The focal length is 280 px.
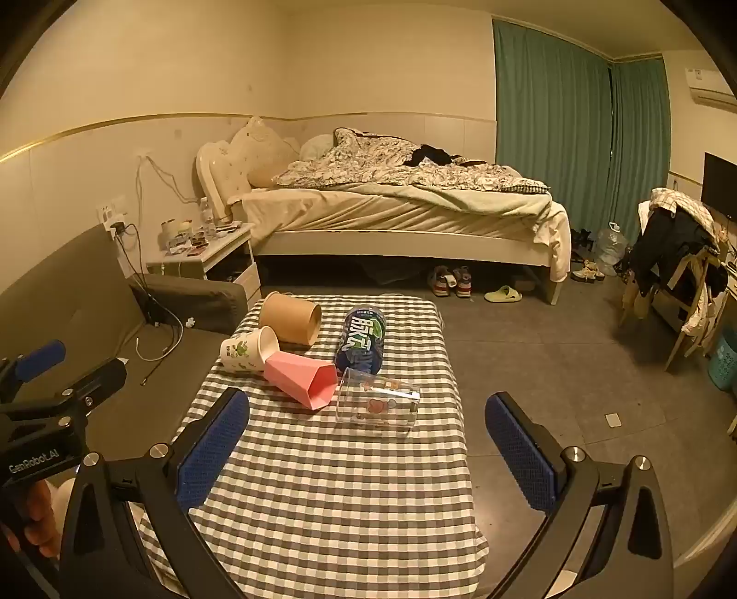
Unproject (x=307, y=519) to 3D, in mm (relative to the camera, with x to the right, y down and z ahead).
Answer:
(-66, 224, 239)

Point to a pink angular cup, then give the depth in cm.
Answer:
(302, 377), 34.6 cm

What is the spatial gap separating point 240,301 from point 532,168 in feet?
9.826

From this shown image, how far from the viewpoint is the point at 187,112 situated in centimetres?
105.7

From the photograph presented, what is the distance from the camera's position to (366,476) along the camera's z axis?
0.938 feet

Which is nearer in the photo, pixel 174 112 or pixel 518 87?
pixel 174 112

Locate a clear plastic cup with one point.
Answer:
(378, 402)

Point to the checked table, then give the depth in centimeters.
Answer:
(332, 483), 27.9 centimeters

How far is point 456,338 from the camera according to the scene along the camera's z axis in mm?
1266

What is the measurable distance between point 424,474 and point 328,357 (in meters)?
0.247

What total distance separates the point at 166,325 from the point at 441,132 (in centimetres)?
270.9

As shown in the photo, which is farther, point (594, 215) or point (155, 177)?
point (594, 215)

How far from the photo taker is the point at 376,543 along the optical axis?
215 millimetres

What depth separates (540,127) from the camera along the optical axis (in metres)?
2.091

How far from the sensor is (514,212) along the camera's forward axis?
121.8 cm

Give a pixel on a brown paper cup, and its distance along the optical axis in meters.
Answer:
(291, 318), 0.444 meters

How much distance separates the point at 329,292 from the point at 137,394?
119.1 cm

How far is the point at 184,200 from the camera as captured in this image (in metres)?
1.238

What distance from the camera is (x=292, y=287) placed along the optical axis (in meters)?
1.693

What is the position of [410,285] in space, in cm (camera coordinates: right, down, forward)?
(25.7, -14.6, 170.4)

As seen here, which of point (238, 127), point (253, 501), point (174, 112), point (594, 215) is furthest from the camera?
point (594, 215)
